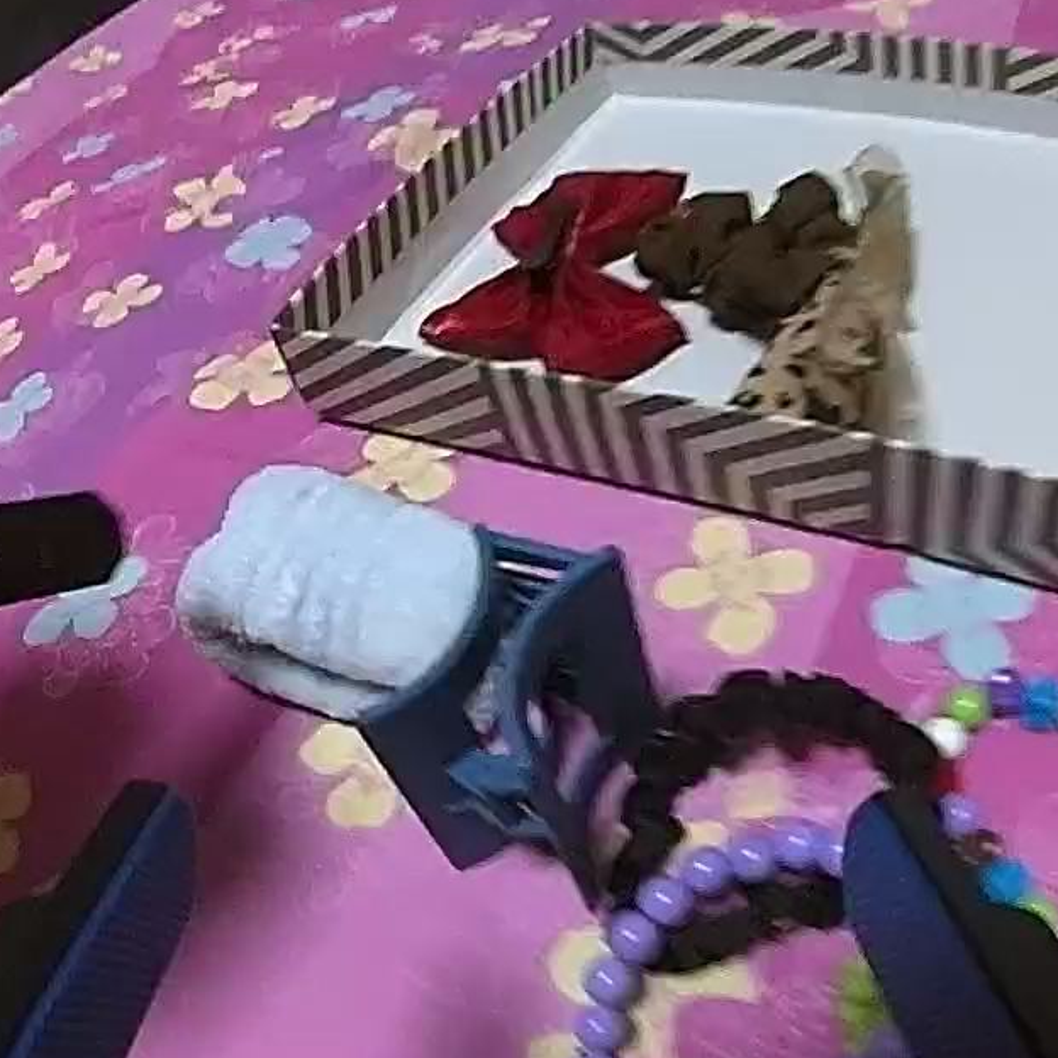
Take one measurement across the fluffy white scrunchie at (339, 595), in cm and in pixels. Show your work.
True size ≈ 5.5 cm
Opposite edges: (290, 704), (375, 490)
Size in pixels = √((375 − 290)² + (704 − 490)²) = 230 px
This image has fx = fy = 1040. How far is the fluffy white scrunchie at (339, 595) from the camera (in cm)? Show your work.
Depth = focal length × true size / size in pixels = 1040 × 5.5 / 230 = 24.9 cm
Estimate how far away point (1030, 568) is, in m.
0.216
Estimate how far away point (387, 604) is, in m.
0.223
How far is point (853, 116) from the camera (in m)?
0.380
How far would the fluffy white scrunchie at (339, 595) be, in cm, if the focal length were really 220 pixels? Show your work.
Depth = focal length × true size / size in pixels = 220 × 5.5 / 230 = 5.3 cm
